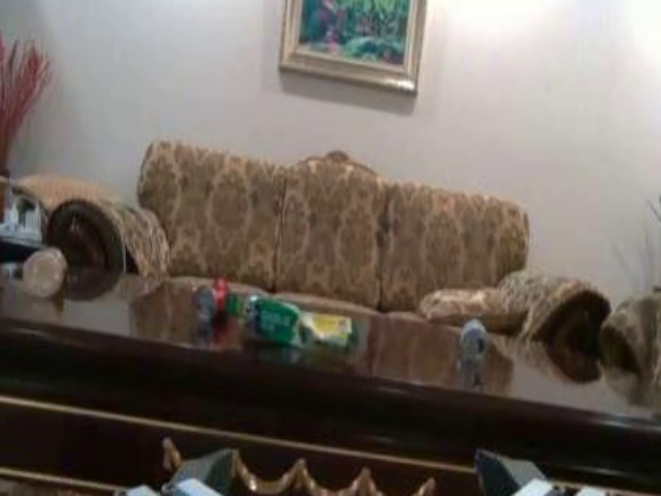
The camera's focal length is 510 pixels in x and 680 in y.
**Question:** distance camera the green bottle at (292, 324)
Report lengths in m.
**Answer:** 0.909 m

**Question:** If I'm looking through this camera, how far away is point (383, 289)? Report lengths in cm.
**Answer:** 258.4 cm

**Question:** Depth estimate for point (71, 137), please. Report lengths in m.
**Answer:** 2.873 m

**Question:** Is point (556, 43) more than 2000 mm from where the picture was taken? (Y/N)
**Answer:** Y

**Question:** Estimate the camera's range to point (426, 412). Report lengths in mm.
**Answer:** 812 mm

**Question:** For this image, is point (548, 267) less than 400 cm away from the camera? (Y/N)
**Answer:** Y

